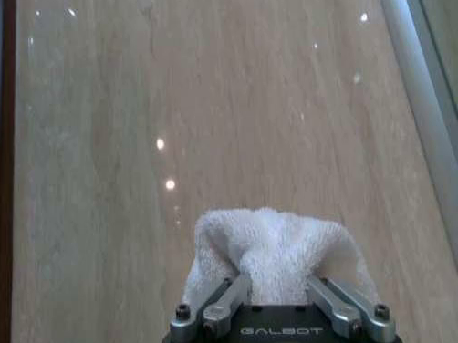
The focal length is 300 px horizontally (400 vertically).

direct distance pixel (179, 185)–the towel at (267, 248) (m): 0.176
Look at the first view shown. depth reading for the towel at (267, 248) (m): 0.182
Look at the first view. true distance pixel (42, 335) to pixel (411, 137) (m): 0.453
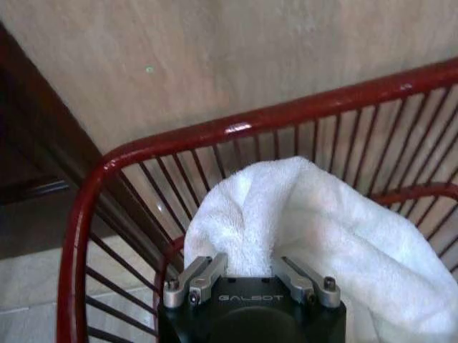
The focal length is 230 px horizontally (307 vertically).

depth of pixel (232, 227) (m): 0.177
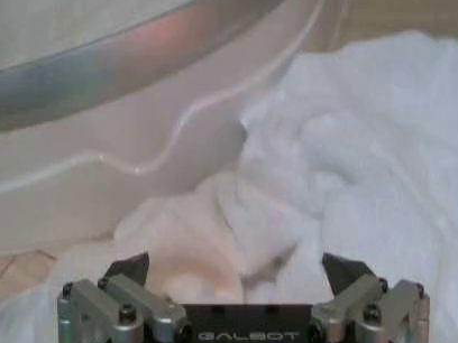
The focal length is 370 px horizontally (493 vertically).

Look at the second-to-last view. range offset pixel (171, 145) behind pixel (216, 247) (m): 0.034
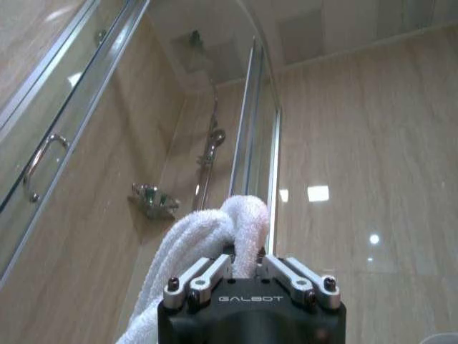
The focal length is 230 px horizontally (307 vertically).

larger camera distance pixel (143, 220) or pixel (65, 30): pixel (143, 220)
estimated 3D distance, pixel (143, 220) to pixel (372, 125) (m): 1.421
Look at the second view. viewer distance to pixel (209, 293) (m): 0.132
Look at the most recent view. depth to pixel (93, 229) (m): 1.170
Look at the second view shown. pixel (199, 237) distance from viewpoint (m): 0.188
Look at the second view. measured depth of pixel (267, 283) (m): 0.141
